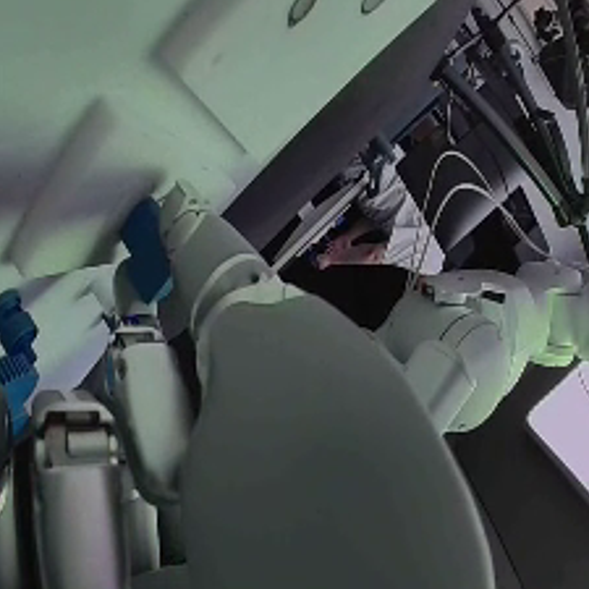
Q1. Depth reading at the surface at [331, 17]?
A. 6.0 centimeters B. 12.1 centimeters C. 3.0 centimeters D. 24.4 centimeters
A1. B.

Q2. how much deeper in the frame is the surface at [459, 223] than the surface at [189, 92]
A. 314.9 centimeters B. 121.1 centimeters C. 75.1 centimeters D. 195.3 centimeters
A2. B.

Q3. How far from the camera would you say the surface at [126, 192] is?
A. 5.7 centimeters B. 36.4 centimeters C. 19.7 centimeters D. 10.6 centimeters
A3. D.

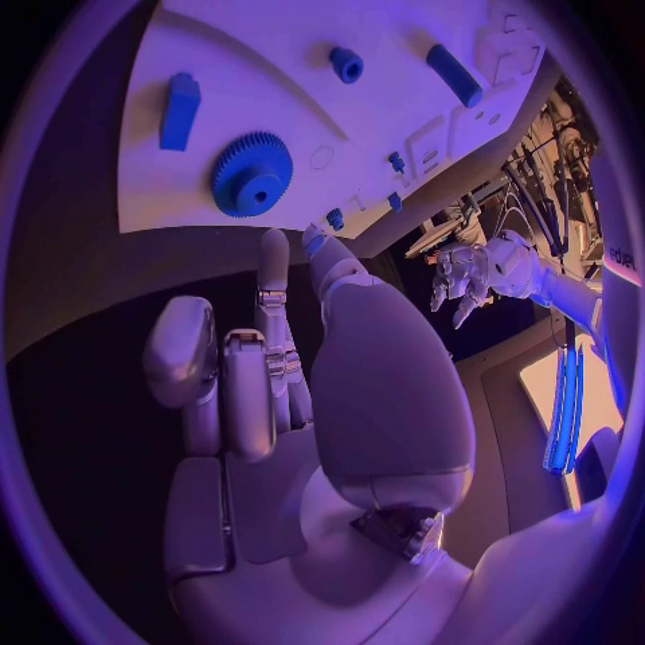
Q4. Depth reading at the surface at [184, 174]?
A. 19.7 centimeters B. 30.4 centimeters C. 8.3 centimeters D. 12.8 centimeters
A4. C.

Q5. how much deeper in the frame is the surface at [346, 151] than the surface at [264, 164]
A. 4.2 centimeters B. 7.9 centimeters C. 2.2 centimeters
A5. A.

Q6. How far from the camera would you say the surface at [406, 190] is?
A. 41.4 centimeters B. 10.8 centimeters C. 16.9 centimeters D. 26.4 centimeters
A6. D.

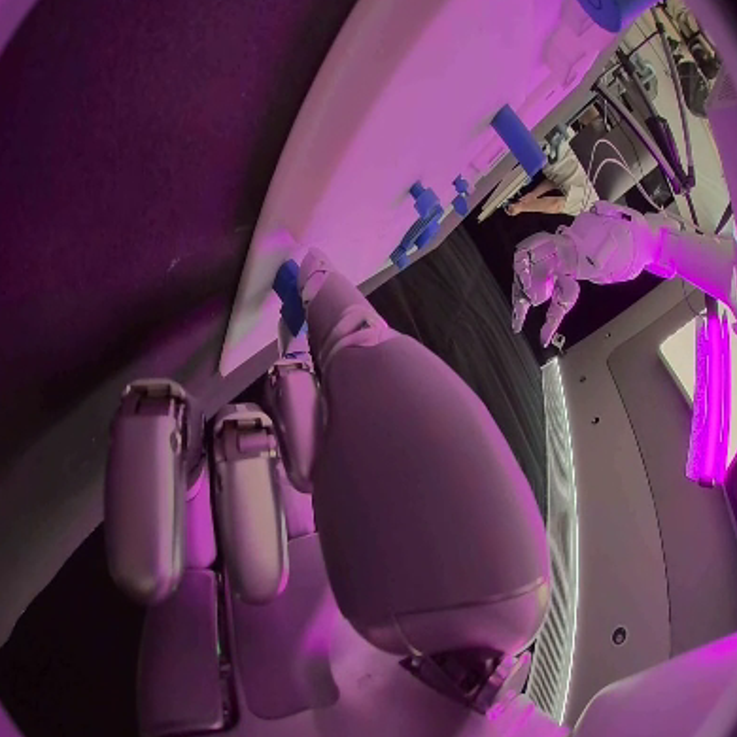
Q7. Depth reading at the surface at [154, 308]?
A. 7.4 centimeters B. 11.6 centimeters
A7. A.

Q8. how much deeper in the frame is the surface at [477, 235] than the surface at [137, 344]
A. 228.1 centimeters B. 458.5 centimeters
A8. A.

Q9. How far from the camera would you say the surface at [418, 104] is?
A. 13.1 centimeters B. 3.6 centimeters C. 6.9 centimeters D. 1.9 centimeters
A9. C.

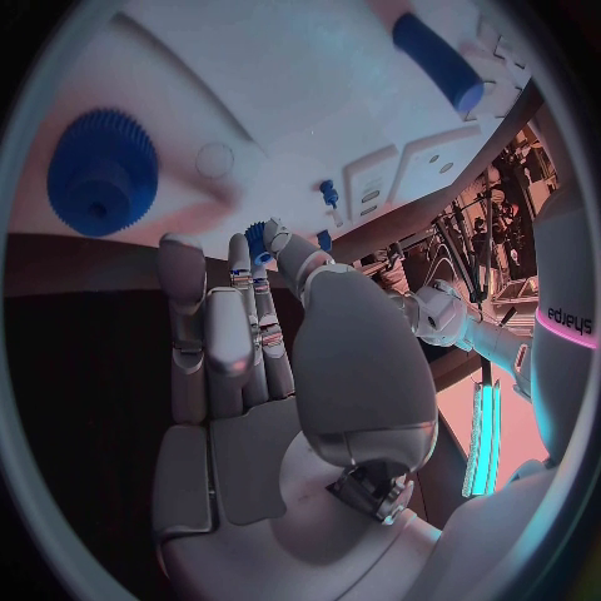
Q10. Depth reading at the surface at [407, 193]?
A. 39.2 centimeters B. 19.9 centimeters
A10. B.

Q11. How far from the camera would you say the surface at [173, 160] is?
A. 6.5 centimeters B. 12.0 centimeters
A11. A.

